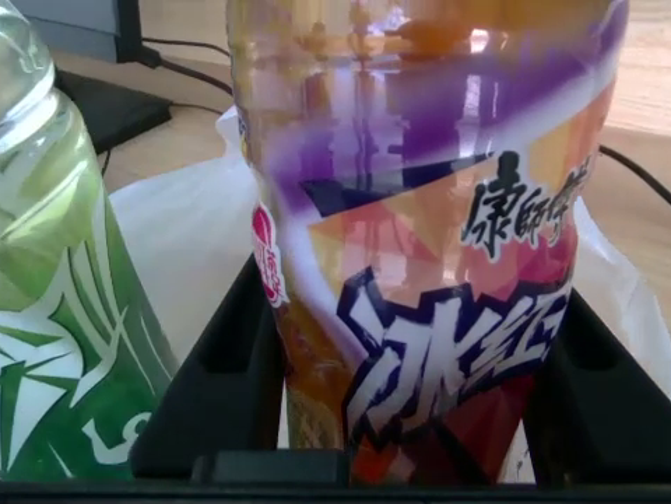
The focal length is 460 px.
Input: From this vantage point, how far off is the surface at (207,282)?
A) 151 centimeters
B) 39 centimeters
C) 20 centimeters
D) 77 centimeters
Output: C)
Input: Which would the camera see as farther away: the surface at (46,438) or the label at (446,349)?
A) the label at (446,349)
B) the surface at (46,438)
Output: B)
Input: What's the range from the camera to the surface at (92,325)?
A) 5 centimeters
B) 10 centimeters
Output: B)
Input: What's the spatial distance between the surface at (46,438) and the surface at (325,258)?
A) 8 centimeters
B) 5 centimeters
Output: A)
Input: How far away from the viewer does the surface at (292,361) sit?
A) 17 centimeters
B) 9 centimeters
C) 4 centimeters
Output: B)
Input: From where the camera is, is the surface at (80,469) the more distant one compared to the surface at (492,378)?
A) Yes
B) No
Output: A)
